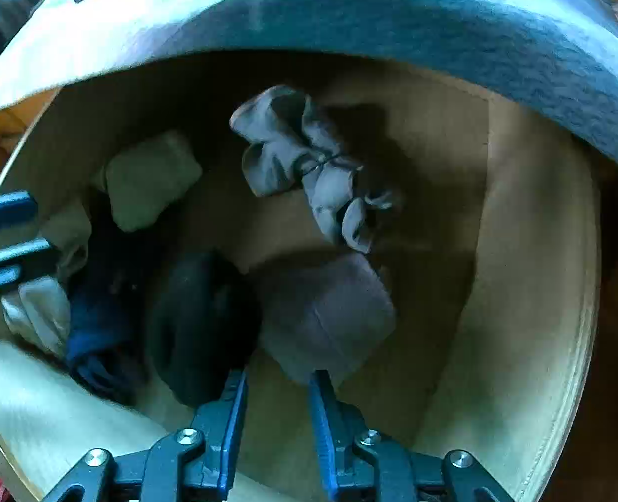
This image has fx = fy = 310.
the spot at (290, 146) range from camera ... 18.9 centimetres
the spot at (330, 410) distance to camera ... 8.9 centimetres
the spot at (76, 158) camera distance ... 17.9 centimetres
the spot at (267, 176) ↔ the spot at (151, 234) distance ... 10.5 centimetres
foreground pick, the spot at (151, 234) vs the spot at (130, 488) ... the spot at (130, 488)
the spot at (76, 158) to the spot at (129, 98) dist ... 6.9 centimetres
